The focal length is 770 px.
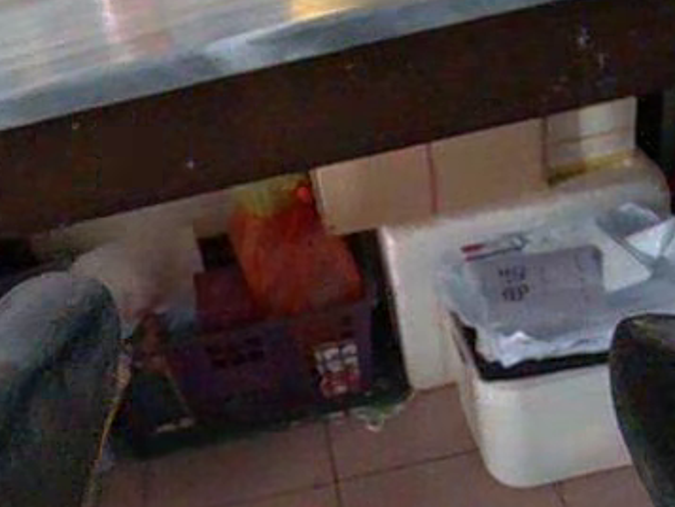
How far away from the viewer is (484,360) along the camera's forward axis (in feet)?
2.876

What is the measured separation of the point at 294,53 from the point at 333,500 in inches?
30.59

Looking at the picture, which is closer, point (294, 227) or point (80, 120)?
point (80, 120)

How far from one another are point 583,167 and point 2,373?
1070mm

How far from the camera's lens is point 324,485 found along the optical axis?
1.061m

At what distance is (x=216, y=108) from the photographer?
422 millimetres

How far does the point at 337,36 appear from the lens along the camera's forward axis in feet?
1.303

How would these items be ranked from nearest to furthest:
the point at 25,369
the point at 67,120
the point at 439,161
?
the point at 25,369, the point at 67,120, the point at 439,161

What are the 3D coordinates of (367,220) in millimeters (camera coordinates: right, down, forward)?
(41, -44, 1024)

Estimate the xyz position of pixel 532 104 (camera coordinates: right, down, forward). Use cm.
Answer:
(11.6, -8.9, 46.0)

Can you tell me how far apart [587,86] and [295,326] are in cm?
69.2

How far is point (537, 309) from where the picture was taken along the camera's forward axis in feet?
2.899

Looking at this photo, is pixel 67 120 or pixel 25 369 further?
pixel 67 120

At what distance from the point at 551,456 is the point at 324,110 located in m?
0.679

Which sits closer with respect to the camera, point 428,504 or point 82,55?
point 82,55

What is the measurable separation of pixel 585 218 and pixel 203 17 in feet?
2.274

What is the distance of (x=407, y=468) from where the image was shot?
105.7 centimetres

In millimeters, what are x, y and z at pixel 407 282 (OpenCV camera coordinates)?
(96, 40, 1044)

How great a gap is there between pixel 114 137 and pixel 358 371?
78.6 cm

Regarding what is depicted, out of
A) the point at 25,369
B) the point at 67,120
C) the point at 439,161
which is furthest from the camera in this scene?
the point at 439,161

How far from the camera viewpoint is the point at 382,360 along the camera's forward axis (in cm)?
118.6

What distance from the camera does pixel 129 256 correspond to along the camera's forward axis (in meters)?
1.098

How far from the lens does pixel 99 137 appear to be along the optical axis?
41.7cm
